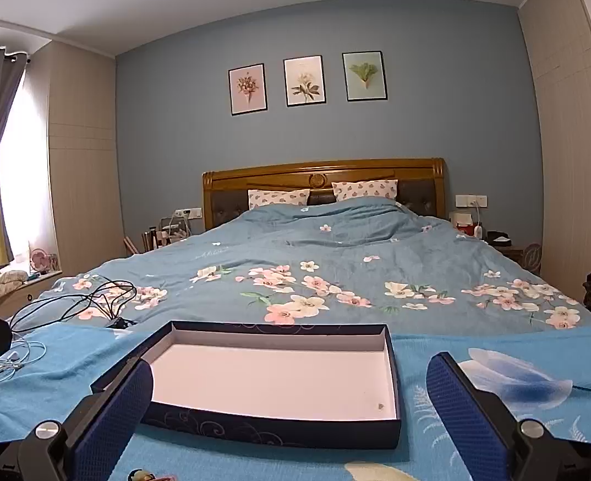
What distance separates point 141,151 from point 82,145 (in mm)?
553

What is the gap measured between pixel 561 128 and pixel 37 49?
403.5 cm

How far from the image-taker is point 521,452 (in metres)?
0.053

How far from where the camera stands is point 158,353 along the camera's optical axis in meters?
0.407

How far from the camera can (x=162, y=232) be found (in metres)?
2.608

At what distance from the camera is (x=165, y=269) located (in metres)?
1.233

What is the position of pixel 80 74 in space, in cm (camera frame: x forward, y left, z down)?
(222.2, 182.8, -147.7)

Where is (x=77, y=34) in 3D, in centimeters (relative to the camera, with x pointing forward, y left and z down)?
(196.8, 175.5, -173.7)

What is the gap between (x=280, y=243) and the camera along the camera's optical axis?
142.0cm

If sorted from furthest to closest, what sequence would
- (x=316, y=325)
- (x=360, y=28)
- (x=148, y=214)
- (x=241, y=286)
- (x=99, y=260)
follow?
(x=148, y=214) → (x=99, y=260) → (x=360, y=28) → (x=241, y=286) → (x=316, y=325)

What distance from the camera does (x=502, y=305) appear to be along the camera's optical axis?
0.692 metres

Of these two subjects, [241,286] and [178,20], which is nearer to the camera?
[241,286]

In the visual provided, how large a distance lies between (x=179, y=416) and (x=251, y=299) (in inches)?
18.56

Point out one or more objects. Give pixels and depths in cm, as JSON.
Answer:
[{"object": "cloth", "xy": [416, 472], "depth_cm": 19.7}, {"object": "round green pendant", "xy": [139, 478], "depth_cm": 18.7}, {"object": "open dark blue box", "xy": [274, 381], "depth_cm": 34.6}]

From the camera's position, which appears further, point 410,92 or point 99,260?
point 99,260

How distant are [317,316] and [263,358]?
0.925 ft

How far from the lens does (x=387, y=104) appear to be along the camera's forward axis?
2.268m

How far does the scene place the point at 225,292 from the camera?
76.9cm
